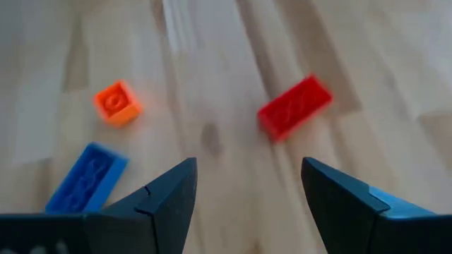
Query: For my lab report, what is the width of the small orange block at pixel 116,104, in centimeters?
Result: 3.5 centimeters
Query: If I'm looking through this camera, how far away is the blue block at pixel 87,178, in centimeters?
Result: 19.1 centimeters
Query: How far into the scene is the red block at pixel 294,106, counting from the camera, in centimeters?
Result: 20.5 centimeters
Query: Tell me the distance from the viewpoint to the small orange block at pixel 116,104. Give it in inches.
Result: 8.6 inches
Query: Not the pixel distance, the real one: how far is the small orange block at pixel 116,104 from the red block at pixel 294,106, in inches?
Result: 6.6 inches
